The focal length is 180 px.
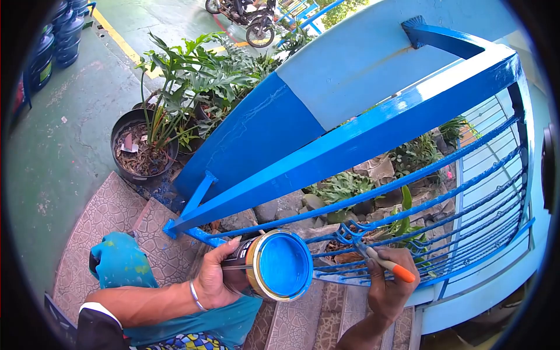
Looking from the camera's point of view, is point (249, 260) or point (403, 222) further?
point (403, 222)

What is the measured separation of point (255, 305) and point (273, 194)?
504mm

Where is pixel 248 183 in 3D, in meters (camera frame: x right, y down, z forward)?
(-0.055, 0.023, 0.292)

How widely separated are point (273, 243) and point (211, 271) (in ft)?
0.368

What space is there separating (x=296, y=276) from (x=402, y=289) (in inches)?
6.80

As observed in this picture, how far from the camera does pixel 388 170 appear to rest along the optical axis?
1.446 metres

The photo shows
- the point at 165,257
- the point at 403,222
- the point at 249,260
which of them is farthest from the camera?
the point at 403,222

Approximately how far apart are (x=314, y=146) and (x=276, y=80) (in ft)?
0.959

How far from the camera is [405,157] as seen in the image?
1357mm

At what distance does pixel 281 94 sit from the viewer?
443 mm

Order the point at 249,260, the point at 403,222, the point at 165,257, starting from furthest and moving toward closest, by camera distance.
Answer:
the point at 403,222
the point at 165,257
the point at 249,260

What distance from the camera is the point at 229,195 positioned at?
0.328m

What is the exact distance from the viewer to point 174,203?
3.018 feet

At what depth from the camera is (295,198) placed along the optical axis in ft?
4.734

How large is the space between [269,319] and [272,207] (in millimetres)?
682

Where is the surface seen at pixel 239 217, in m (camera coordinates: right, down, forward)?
(-0.232, 0.262, 0.940)

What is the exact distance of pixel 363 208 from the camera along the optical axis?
1565 mm

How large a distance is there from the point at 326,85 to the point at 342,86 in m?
0.042

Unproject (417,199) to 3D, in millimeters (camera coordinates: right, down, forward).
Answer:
(1065, 238, 1097)

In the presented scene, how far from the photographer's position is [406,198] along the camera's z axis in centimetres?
69.6

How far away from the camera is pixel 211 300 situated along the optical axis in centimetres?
21.9

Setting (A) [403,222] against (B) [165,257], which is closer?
(B) [165,257]
